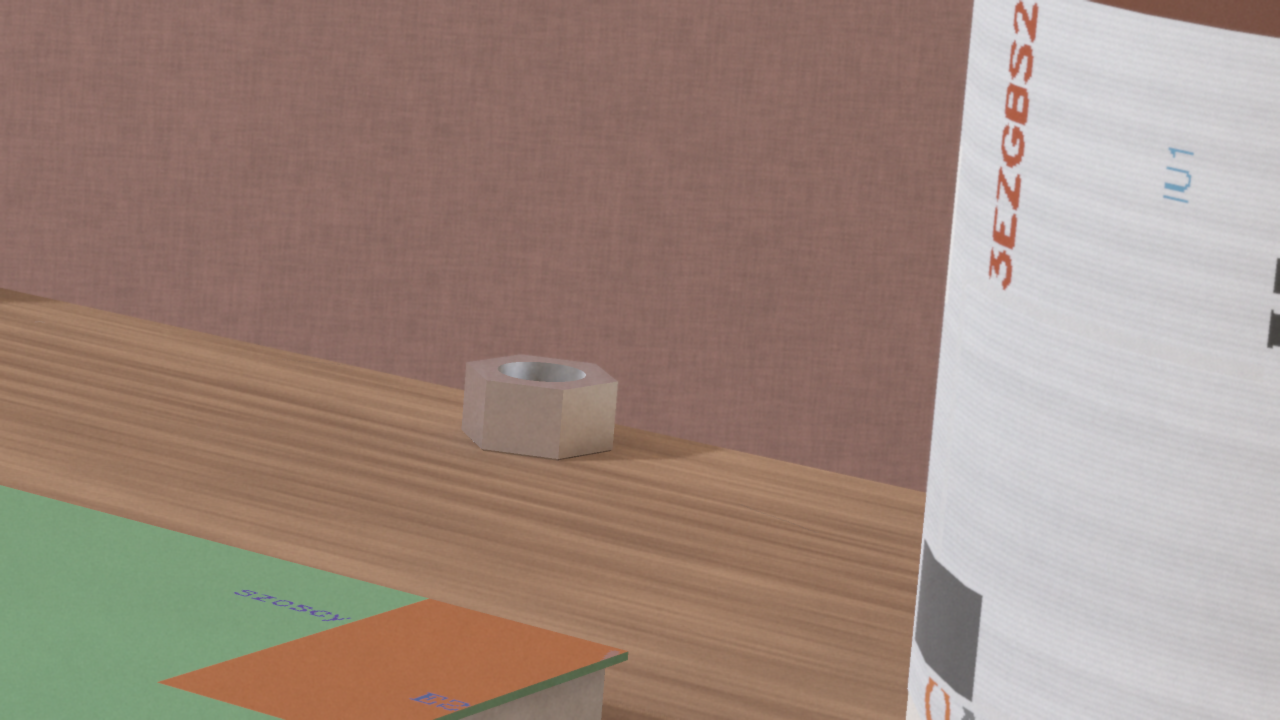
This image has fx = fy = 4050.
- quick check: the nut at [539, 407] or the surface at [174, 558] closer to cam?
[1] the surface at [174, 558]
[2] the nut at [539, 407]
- [1]
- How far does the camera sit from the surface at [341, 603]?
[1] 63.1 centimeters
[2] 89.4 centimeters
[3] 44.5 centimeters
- [3]
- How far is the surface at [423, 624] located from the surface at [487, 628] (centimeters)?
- 0.7 centimeters
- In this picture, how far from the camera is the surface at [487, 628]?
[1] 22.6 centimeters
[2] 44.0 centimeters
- [2]
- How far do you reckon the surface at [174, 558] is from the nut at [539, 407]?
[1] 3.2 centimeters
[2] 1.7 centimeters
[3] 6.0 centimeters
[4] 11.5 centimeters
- [4]
